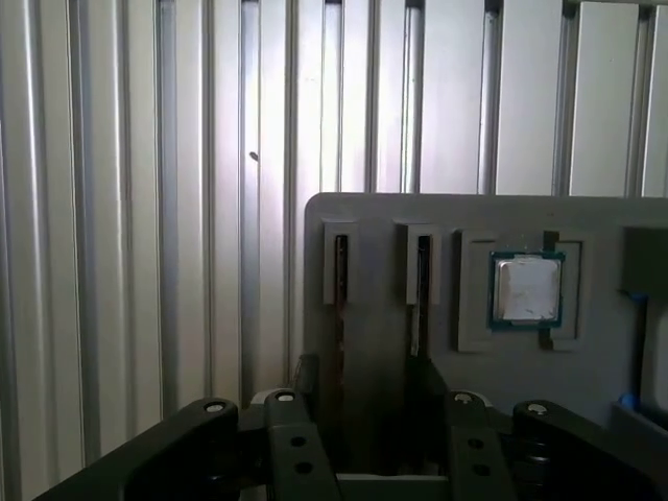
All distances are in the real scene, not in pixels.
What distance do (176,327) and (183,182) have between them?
7.2 centimetres

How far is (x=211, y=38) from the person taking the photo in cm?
19.6

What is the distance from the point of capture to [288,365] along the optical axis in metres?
0.21

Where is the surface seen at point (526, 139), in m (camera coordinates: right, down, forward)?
(0.097, -0.059, 0.207)

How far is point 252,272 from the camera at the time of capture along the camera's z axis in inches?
8.11

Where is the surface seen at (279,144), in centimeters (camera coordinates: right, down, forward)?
(-2.7, -5.4, 20.2)

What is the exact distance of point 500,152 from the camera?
20.7 cm

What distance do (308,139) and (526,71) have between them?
0.376ft

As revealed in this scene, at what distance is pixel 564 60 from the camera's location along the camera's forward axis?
20.6 cm

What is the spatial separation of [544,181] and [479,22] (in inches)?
3.35

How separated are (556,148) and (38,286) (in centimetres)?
26.9

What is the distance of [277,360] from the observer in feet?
0.69

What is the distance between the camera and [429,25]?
0.658ft

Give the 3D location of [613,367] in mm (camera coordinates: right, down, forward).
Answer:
(144, 58, 211)

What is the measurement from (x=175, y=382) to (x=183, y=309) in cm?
3.8

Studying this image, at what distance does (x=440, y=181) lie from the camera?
206 mm

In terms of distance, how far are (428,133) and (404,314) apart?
0.298 ft

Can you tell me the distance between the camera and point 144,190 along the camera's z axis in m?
0.20
